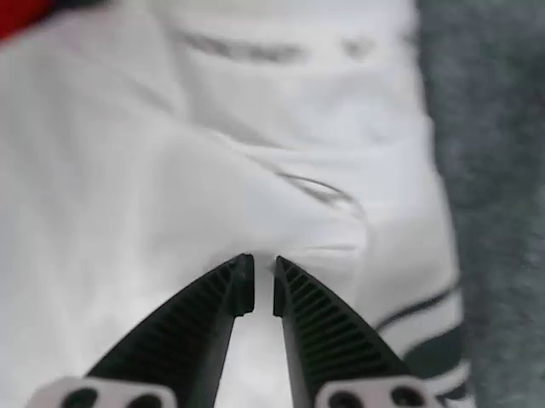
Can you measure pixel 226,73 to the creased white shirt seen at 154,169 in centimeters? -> 4.1 centimeters
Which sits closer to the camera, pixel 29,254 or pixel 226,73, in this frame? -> Pixel 226,73
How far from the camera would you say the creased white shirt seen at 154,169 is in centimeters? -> 13.5 centimeters
